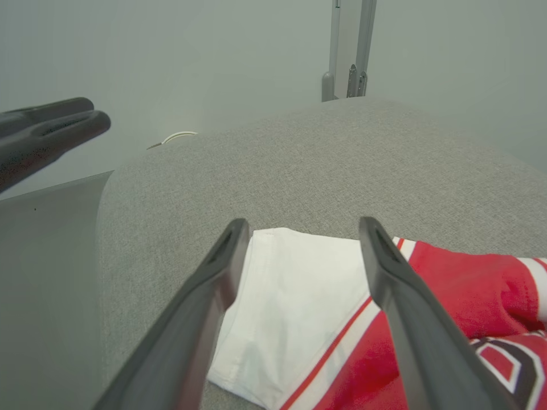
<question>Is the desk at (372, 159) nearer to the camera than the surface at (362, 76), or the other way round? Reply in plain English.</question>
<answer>When the surface at (362, 76) and the desk at (372, 159) are compared by distance to the camera, the closer is the desk at (372, 159).</answer>
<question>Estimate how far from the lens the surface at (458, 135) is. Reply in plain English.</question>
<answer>The photo places the surface at (458, 135) at a depth of 13.7 inches.</answer>
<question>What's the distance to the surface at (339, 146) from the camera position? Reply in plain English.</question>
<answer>In camera coordinates, the surface at (339, 146) has a depth of 13.5 inches.</answer>
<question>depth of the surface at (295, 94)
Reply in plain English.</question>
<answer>From the viewpoint of this photo, the surface at (295, 94) is 33.2 inches away.</answer>
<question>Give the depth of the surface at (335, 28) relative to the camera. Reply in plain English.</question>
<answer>The camera is separated from the surface at (335, 28) by 30.2 inches.</answer>
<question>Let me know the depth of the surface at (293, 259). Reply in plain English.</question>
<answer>The surface at (293, 259) sits 8.9 inches from the camera.</answer>
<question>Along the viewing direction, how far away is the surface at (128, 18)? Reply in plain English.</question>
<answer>By my estimate, the surface at (128, 18) is 23.8 inches from the camera.</answer>
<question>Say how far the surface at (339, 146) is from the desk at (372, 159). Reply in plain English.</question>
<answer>Measured in 3D, the distance from the surface at (339, 146) to the desk at (372, 159) is 1.9 inches.</answer>
